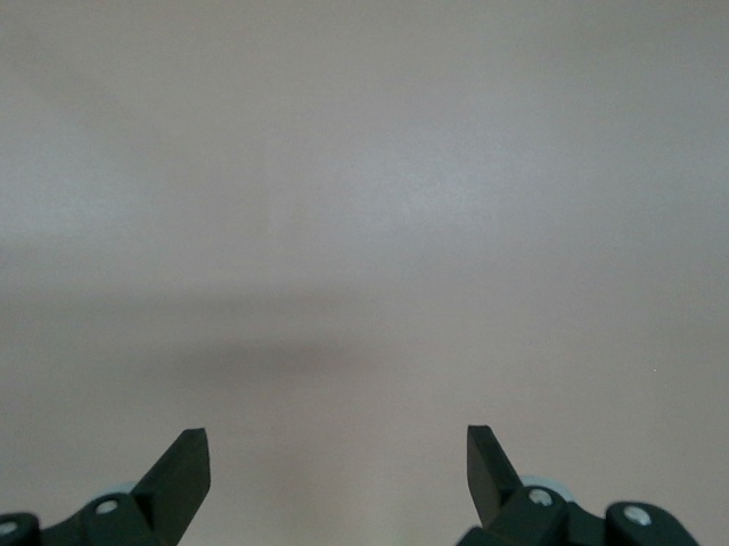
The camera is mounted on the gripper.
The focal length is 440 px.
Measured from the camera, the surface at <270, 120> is 0.609 meters away.
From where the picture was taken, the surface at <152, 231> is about 0.626 meters away.
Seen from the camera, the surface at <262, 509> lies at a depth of 0.667 meters.
